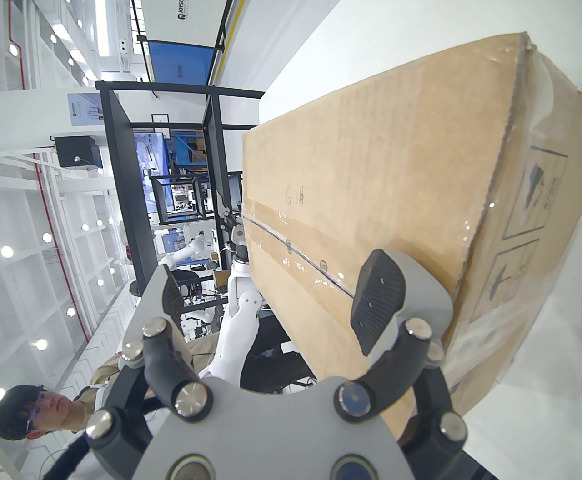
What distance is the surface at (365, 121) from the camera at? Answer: 4.1 inches
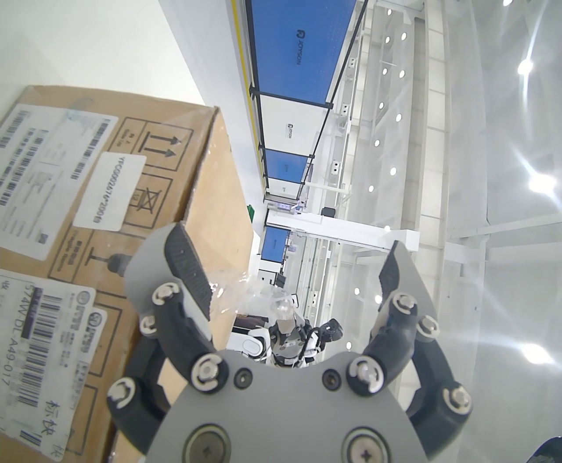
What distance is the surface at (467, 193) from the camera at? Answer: 157.7 inches
